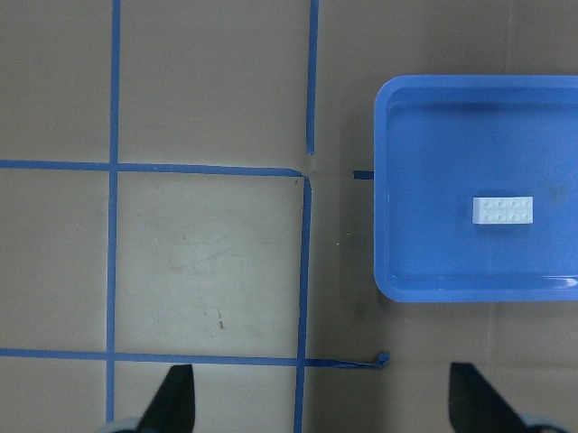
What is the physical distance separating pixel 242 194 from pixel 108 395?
0.309m

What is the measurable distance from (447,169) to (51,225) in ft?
1.632

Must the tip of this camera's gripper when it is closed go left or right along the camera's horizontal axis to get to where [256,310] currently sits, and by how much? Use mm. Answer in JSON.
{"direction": "left", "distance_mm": 57}

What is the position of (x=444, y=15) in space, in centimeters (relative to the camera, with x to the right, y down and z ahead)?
(18.7, -24.7, 51.0)

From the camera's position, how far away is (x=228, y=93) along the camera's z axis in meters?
0.515

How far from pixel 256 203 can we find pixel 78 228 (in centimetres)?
22.4

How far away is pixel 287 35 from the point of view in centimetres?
51.1

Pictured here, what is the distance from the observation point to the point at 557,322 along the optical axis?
0.529 meters

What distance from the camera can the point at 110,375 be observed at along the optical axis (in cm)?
53.2

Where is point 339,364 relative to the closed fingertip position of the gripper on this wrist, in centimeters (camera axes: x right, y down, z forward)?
(4.8, 12.9, 37.1)

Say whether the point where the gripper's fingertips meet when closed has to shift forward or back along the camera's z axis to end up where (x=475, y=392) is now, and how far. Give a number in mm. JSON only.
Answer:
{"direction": "back", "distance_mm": 35}

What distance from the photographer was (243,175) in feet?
1.705

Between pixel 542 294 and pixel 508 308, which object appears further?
pixel 508 308

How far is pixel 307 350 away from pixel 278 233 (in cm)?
15.4

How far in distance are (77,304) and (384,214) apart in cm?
39.7

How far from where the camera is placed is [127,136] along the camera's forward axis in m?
0.517

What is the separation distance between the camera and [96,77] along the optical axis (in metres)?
0.513

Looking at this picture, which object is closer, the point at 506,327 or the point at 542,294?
the point at 542,294

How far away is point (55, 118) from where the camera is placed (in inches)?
20.30

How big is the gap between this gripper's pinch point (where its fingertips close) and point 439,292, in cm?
37.6

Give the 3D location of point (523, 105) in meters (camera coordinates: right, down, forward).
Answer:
(0.285, -0.139, 0.513)

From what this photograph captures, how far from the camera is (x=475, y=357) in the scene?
0.532m

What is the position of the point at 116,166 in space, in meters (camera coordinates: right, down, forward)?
(-0.217, -0.064, 0.519)

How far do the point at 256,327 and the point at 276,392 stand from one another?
0.289 feet
